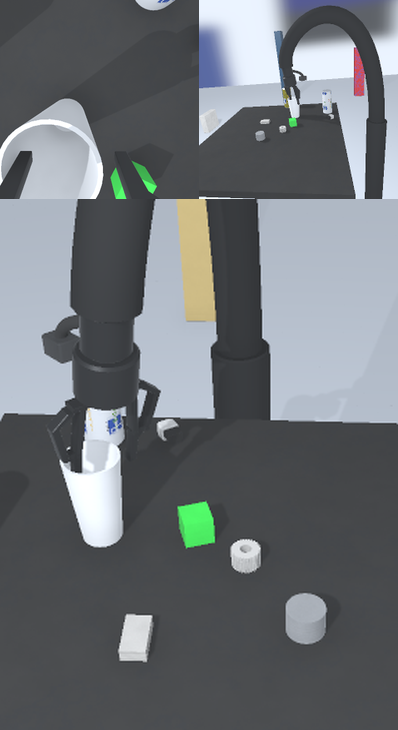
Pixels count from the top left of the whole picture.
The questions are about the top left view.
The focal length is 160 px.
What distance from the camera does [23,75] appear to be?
188 millimetres

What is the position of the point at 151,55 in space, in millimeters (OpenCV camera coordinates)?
(63, -57, 200)

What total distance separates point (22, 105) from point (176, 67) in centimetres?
20.3

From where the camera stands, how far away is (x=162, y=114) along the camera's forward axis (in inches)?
8.59

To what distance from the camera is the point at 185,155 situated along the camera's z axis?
23.3cm

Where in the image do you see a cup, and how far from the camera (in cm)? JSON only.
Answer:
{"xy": [55, 163], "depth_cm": 14.8}

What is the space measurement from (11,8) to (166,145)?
0.267m

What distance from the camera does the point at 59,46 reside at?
0.185m

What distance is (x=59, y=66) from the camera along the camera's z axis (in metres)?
0.190

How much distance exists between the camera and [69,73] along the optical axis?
0.194m

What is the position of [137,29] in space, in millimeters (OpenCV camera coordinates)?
(46, -88, 192)

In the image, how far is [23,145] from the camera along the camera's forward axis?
0.123 m

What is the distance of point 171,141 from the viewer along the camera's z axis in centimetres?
22.7
